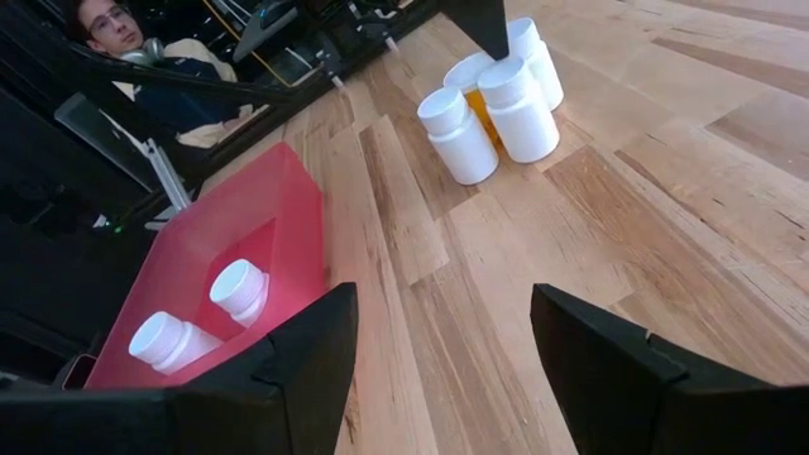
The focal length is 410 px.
1. What are the camera-frame x, y, z coordinates of the white bottle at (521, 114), in centimeters? The axes are x forward, y left, z up.
(28.7, -7.6, 8.0)
